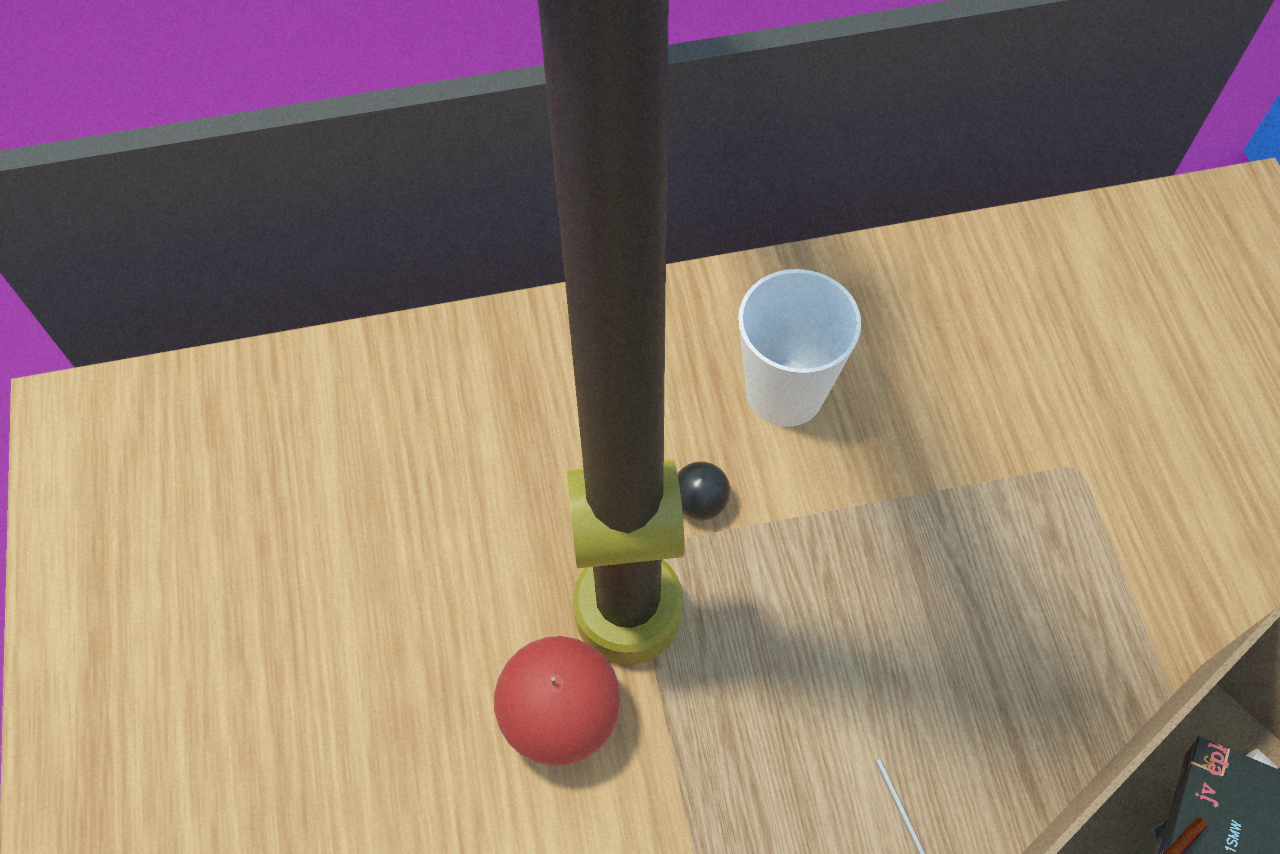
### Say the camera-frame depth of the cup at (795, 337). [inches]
38.0

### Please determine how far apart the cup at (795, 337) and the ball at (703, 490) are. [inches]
6.0

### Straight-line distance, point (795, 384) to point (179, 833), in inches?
20.1

